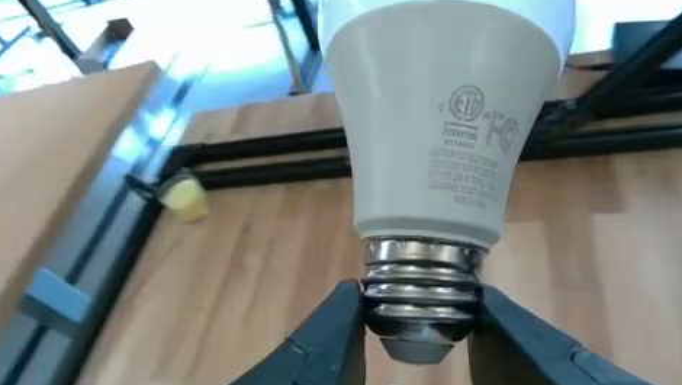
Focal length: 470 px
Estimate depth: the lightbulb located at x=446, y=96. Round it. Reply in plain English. That's 0.09 m.
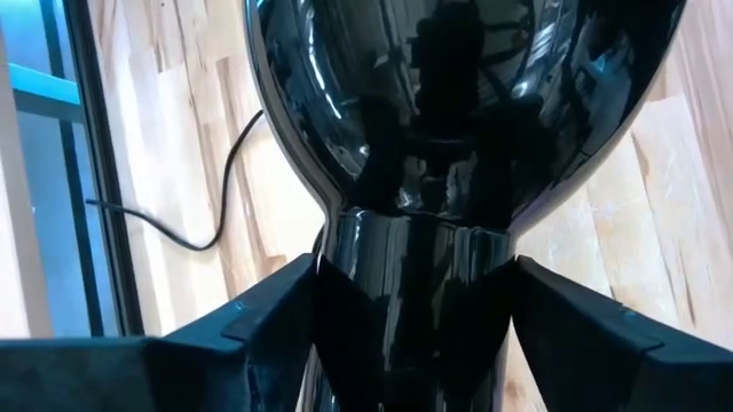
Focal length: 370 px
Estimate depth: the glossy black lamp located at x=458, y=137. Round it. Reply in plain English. That's 0.08 m.
